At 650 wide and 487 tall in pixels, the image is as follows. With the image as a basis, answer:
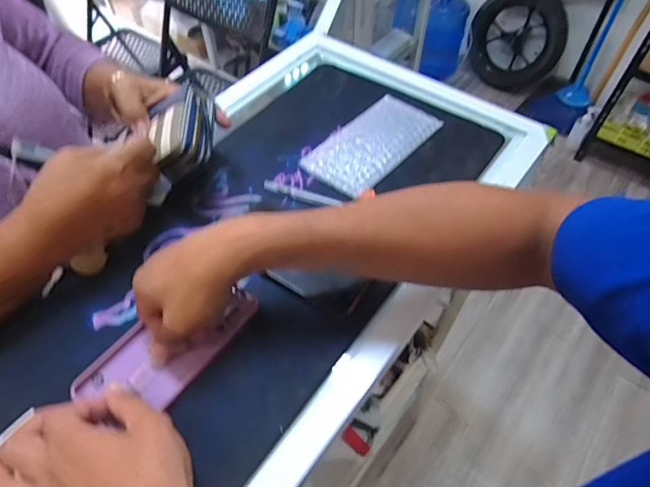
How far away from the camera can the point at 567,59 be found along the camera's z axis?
5.815 ft

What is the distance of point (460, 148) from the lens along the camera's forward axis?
19.80 inches

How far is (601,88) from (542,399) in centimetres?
124.4

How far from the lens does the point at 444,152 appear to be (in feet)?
1.662

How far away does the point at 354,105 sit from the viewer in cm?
56.7

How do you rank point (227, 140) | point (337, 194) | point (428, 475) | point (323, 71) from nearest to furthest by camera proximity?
point (337, 194), point (227, 140), point (323, 71), point (428, 475)

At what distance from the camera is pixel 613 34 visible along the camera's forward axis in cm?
158.5

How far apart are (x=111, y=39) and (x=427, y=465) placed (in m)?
1.958

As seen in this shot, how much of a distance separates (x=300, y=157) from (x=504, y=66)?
1796mm

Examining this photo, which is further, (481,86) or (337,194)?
(481,86)

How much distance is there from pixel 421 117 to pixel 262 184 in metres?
0.219

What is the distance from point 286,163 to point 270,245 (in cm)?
22.7

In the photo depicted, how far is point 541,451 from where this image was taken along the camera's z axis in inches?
49.58

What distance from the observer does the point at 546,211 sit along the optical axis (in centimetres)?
30.1

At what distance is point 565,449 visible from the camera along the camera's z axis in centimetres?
127.6

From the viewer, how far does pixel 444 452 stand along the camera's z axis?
127.5cm

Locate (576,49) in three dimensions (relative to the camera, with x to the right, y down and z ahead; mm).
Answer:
(1005, -776, 1717)

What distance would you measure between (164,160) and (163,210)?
0.253ft

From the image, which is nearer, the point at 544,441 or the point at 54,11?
the point at 544,441

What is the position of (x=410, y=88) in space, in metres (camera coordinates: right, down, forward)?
(0.116, -0.210, 0.580)

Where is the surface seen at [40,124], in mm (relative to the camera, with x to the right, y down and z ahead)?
(-316, -132, 478)

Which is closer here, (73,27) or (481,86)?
(481,86)

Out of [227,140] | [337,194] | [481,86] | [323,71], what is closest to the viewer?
[337,194]
